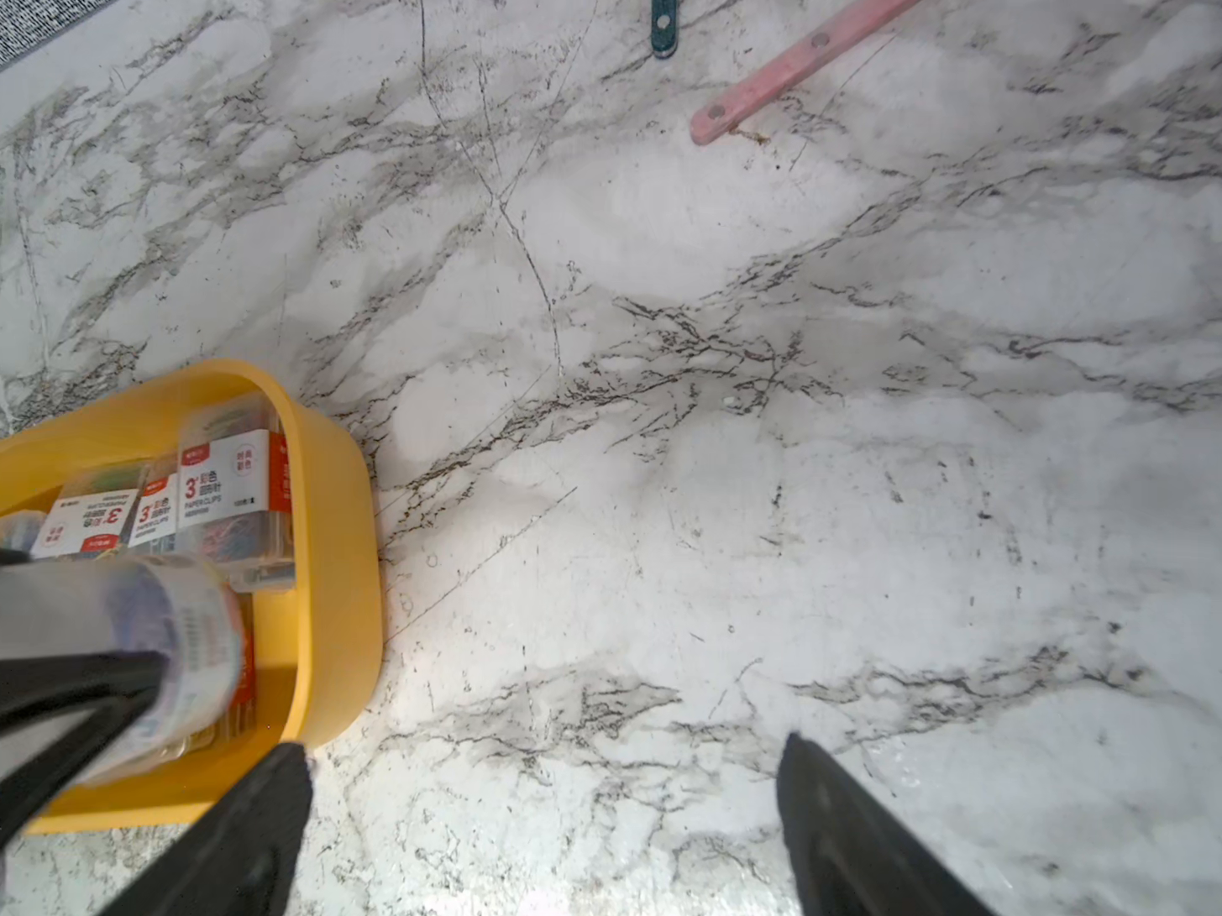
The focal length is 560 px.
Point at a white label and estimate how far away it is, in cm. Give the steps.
Position in the image: (227, 465)
Endpoints: (216, 440), (231, 514)
Apparent size = √((231 - 216)² + (514 - 440)²) = 76 px
Actual size ≈ 3.2 cm
Depth = focal length × actual size / apparent size = 560 × 3.2 / 76 = 23.6 cm
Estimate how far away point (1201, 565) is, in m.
0.175
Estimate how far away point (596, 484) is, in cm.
24.4
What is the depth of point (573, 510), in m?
0.245
